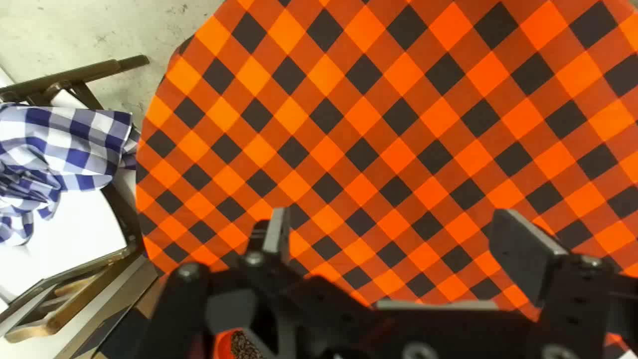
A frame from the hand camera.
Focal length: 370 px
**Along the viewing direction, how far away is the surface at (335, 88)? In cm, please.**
52.4 cm.

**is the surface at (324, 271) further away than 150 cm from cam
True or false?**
False.

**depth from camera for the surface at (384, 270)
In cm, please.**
63.9 cm.

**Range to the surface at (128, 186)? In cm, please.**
98.4 cm.

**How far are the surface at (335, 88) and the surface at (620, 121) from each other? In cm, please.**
38.2 cm.

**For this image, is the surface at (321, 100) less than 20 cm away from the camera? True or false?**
False.

